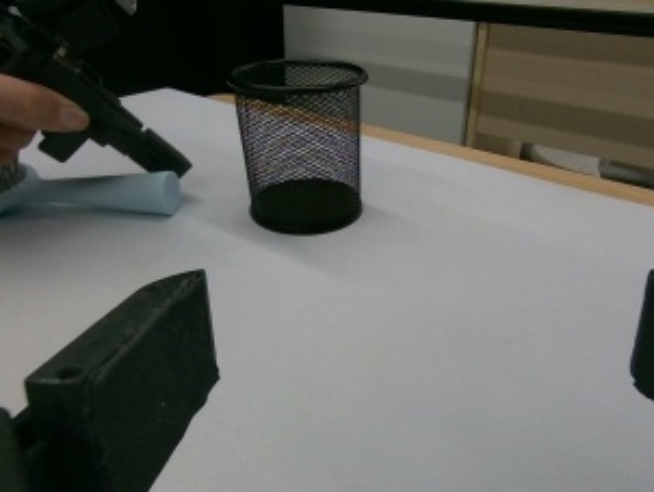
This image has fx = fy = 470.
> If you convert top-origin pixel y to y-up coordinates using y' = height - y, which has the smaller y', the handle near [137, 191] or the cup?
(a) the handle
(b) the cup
(a) the handle
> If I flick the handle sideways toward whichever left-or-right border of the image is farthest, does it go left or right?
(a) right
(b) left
(a) right
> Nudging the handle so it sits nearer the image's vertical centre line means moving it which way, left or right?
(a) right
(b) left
(a) right
